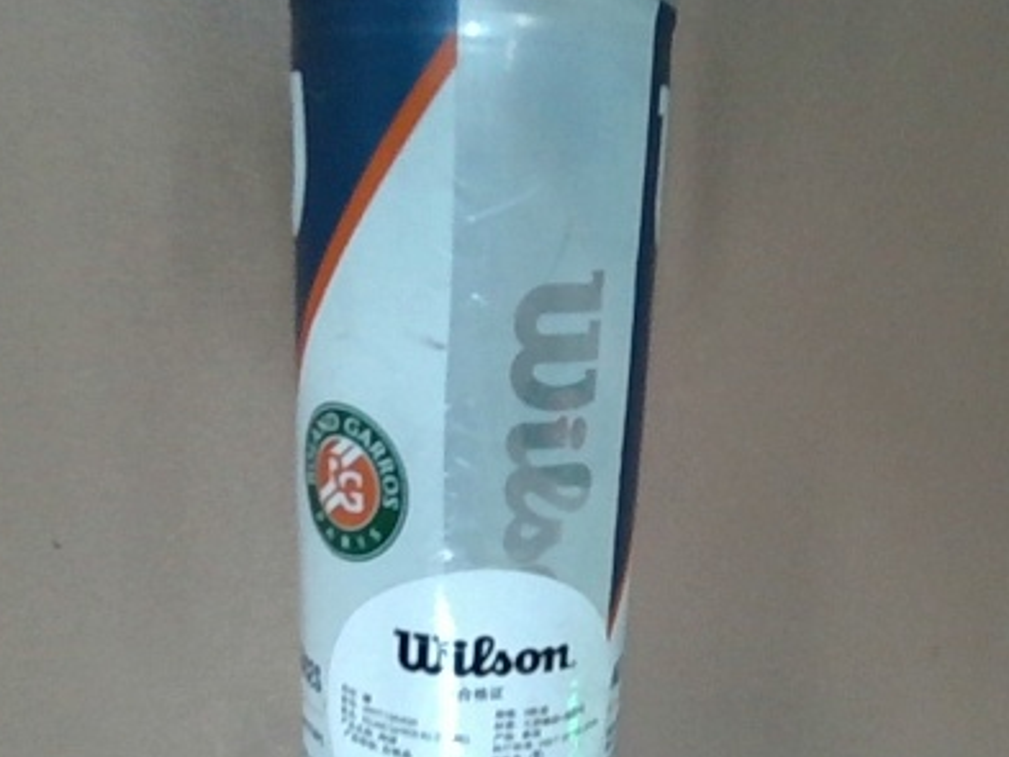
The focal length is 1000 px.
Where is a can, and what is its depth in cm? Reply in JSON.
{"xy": [481, 57], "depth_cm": 16.1}
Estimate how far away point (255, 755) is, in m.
0.28
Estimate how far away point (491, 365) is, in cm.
17.6
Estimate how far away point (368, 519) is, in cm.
18.8
